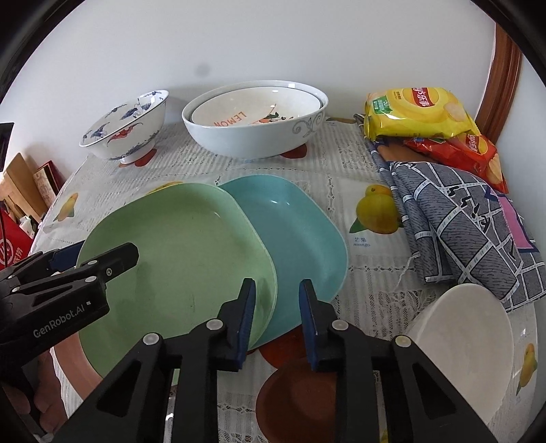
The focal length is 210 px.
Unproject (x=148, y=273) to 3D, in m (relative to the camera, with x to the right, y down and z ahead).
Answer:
(-0.100, 0.031, 0.138)

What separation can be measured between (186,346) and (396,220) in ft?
0.718

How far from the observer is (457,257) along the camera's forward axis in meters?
0.122

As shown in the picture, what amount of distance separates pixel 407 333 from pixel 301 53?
1.337 feet

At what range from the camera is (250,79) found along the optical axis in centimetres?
30.6

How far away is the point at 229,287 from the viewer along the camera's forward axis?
13.5cm

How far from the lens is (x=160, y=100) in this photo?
286 millimetres

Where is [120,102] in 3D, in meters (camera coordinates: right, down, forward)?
(-0.352, -0.292, 0.301)

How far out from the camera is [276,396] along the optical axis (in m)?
0.100

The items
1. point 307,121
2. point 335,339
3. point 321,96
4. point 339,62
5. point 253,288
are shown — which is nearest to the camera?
point 335,339

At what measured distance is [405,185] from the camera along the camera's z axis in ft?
0.615

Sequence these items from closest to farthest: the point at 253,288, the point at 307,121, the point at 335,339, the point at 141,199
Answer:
1. the point at 335,339
2. the point at 253,288
3. the point at 141,199
4. the point at 307,121

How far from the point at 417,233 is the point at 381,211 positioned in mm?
50

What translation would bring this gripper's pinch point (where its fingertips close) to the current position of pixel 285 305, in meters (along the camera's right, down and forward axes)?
(0.005, 0.018, 0.021)

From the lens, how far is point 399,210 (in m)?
0.201

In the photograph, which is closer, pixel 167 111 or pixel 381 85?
pixel 381 85

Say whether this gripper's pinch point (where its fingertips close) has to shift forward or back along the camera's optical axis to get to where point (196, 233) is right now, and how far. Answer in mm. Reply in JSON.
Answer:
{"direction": "forward", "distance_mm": 26}

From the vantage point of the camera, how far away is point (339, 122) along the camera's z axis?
0.328 metres

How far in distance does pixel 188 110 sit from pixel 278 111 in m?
0.145

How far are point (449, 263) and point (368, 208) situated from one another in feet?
0.342

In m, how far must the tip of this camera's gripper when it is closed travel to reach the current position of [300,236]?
0.065

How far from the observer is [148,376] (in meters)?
0.045

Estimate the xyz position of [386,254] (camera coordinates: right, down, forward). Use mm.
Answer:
(103, 20, 180)

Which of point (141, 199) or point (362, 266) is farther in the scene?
point (362, 266)

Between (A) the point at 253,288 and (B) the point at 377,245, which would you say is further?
(B) the point at 377,245

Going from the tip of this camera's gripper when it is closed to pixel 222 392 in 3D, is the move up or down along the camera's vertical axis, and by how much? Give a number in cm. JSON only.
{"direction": "down", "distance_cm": 8.2}

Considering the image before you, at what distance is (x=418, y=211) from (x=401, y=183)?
40 mm
